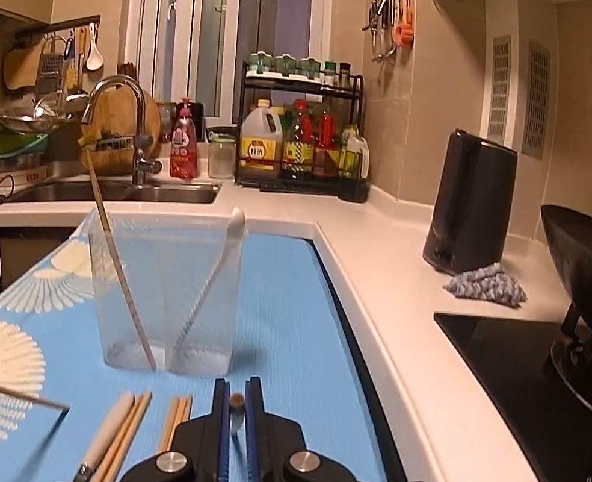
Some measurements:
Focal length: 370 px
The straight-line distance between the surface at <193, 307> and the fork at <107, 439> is 15.0 centimetres.
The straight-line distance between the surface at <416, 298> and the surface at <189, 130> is 97.2 centimetres.
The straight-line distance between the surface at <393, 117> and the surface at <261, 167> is 43.7 centimetres.
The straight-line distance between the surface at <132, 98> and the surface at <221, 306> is 107.7 centimetres.
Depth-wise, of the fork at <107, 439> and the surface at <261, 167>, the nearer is the fork at <107, 439>.
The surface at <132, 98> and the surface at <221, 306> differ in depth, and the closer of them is the surface at <221, 306>.
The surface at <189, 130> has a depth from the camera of 118.0 centimetres.
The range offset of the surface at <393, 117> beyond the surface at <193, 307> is 61.1 centimetres.
